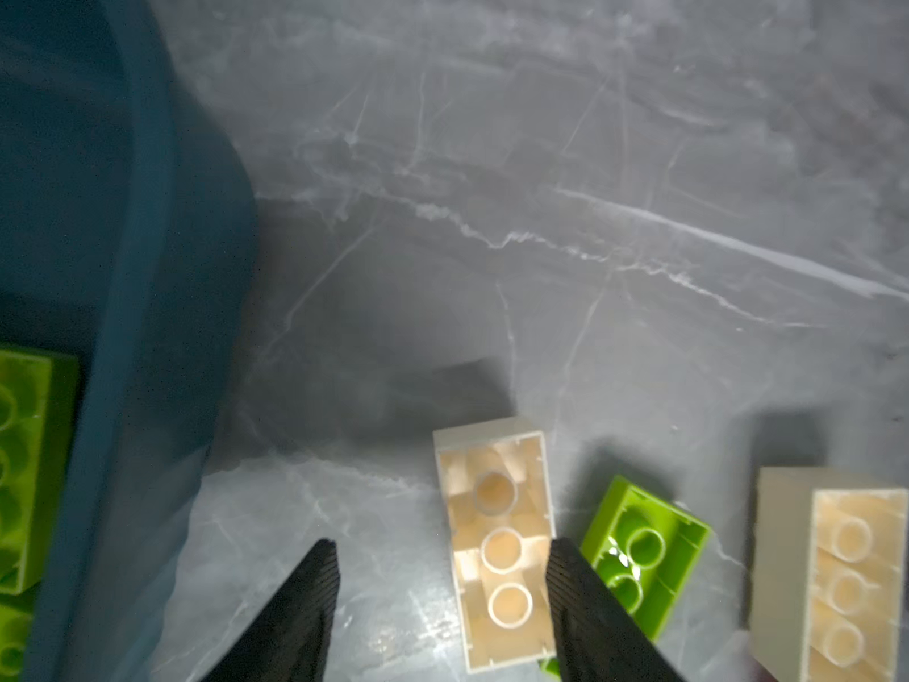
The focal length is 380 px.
Input: Where, left or right, would the green brick at (x=642, y=548) be in a top-bottom flipped copy of the picture?
Output: right
Input: Supposing the image were spun a quarter turn twice, would the green brick at (x=642, y=548) lie to the right or left of the upside-down cream brick at (x=497, y=548)?
Output: left
